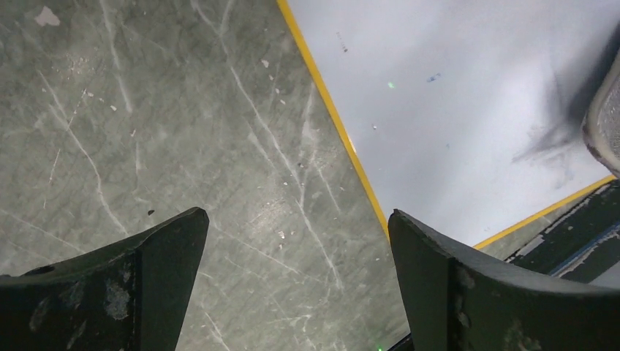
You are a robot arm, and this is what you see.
The forward offset of the glossy whiteboard at 461,80 from the gripper's fingertips along the approach axis is 6 inches.
In the left-right direction, the glossy whiteboard at 461,80 is displaced from the claw by 5 inches right.
